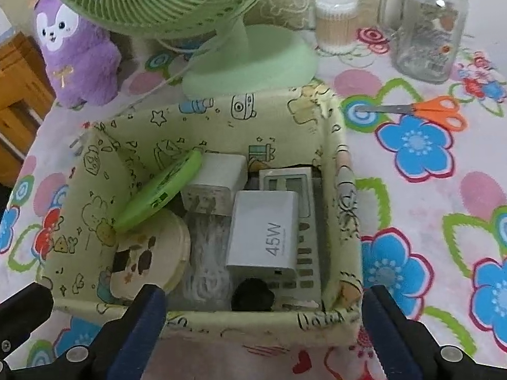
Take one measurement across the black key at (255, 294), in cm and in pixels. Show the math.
Real size ≈ 2.9 cm
Endpoints: (232, 294), (274, 294)
Apparent size = 274 − 232 = 42 px
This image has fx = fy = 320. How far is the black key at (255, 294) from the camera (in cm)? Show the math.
Distance from the camera = focal length × real size / apparent size = 320 × 2.9 / 42 = 22.1 cm
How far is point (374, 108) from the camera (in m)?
0.314
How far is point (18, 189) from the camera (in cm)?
35.5
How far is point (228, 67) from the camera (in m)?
0.349
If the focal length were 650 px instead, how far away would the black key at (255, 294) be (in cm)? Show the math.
Distance from the camera = focal length × real size / apparent size = 650 × 2.9 / 42 = 44.9 cm
